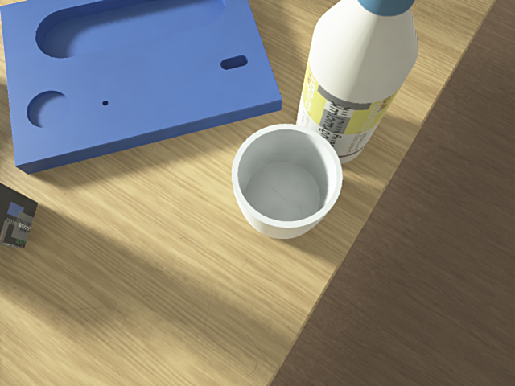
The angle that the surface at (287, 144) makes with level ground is 87 degrees.
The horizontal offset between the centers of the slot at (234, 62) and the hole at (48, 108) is 0.159 m.
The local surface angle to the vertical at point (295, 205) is 90 degrees.
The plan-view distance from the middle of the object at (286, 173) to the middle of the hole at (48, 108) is 0.205 m.
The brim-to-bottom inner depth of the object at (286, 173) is 0.052 m.
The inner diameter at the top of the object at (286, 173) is 0.067 m.
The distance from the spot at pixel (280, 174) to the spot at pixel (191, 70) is 0.117 m.
